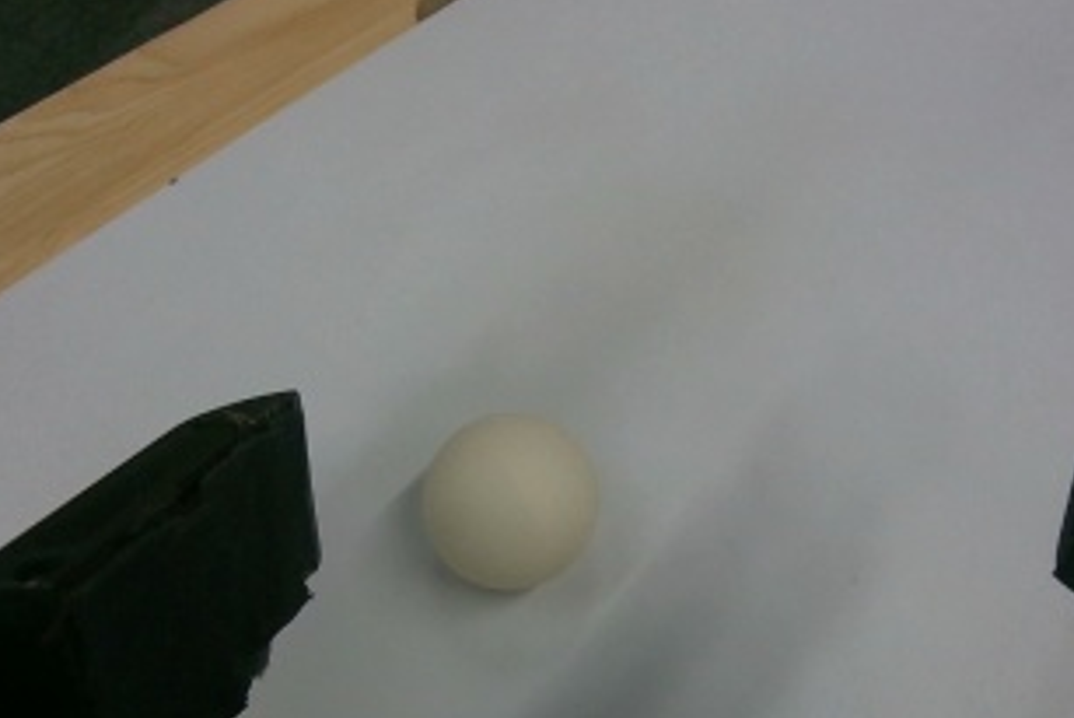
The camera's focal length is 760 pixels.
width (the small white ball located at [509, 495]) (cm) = 3.8
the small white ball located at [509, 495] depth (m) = 0.161
